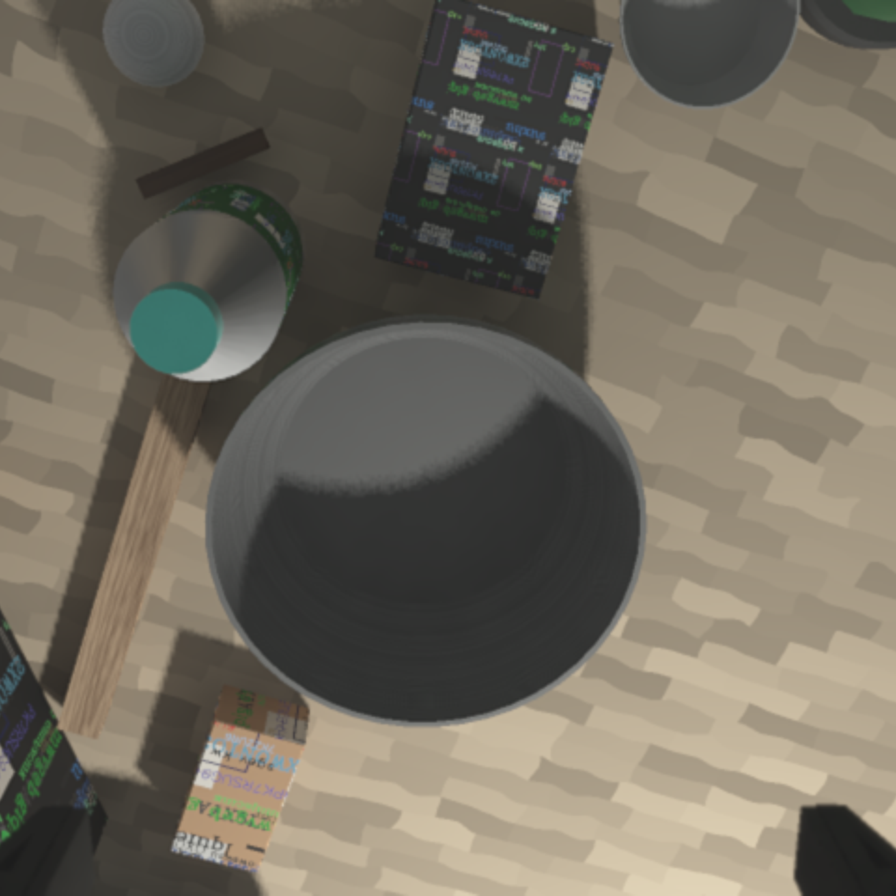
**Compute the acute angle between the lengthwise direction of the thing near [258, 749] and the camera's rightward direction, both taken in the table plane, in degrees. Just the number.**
70

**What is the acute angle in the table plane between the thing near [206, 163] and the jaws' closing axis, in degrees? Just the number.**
21

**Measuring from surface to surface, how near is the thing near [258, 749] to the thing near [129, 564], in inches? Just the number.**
2.2

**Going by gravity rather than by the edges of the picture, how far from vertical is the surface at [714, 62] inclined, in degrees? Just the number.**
90

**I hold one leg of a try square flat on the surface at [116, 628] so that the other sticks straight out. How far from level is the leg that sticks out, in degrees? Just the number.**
90

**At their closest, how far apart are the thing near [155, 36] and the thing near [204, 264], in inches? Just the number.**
1.8

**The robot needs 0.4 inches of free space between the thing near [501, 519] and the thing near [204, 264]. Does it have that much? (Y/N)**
Y.

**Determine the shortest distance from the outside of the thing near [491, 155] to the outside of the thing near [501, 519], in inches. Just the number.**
0.6

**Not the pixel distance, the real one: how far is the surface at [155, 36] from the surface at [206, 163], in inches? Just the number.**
2.5

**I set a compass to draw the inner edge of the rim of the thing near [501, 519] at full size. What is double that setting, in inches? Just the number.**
7.6

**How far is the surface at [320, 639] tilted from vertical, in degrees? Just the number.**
17

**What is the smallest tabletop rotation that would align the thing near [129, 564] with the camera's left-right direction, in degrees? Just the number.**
70

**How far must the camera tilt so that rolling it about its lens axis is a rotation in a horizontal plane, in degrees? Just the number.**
20

